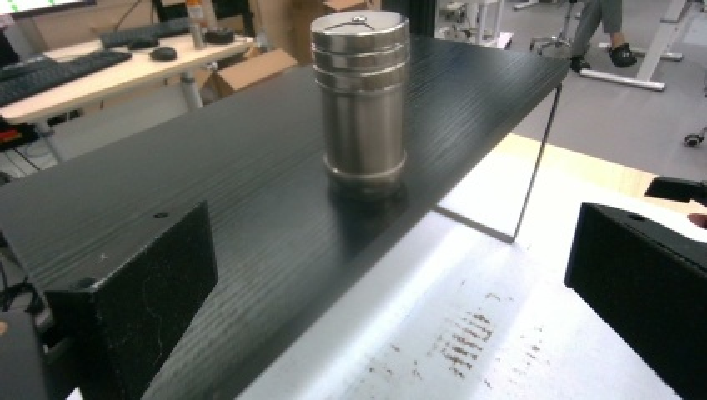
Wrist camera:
Next: the spot at (289, 270) or the spot at (130, 42), which is closer to the camera?
Answer: It looks like the spot at (289, 270) is nearer.
closer one? the spot at (340, 344) / the spot at (496, 190)
Answer: The spot at (340, 344) is the nearer one.
Can you tell me which is farther away, the spot at (436, 165) or the spot at (626, 97)?
Answer: The spot at (626, 97) is the farther one.
Depth of the spot at (426, 244) from the viewer?
Answer: It's 45.3 cm away.
